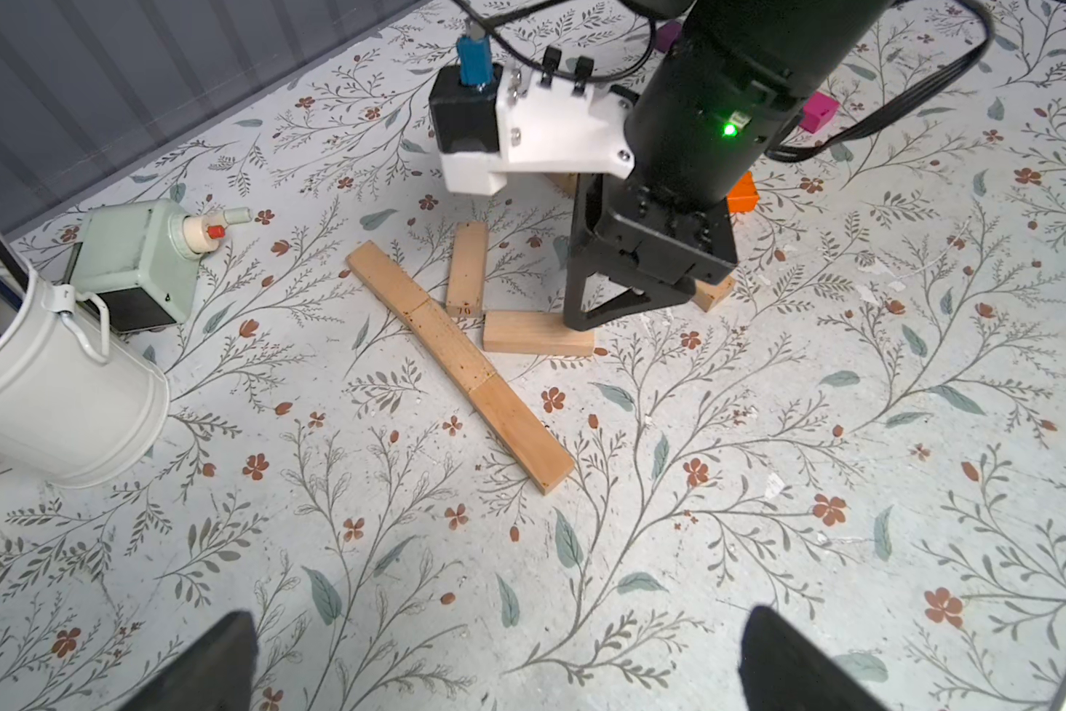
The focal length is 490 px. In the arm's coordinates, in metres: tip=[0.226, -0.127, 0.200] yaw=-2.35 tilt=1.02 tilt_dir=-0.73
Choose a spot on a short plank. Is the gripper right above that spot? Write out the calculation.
Short plank: at (537, 332)
Going straight down, the gripper lands at: (527, 658)
Gap right in the image ≈ 0.015 m
Gap up in the image ≈ 0.181 m
Image right, in the arm's axes = (cos(yaw), sin(yaw)) = (cos(-2.35), sin(-2.35)) = (-0.703, -0.711)
Image up, in the arm's axes = (-sin(yaw), cos(yaw)) = (0.711, -0.703)
Move = gap right · image right + gap up · image up = 0.015 · (-0.703, -0.711) + 0.181 · (0.711, -0.703) = (0.118, -0.138) m
New position = tip + move = (0.226, -0.127) + (0.118, -0.138) = (0.344, -0.265) m
Length of the move = √(0.118² + (-0.138)²) = 0.182 m
Lined up (within 0.02 m)? 0.182 ≥ 0.02, so no
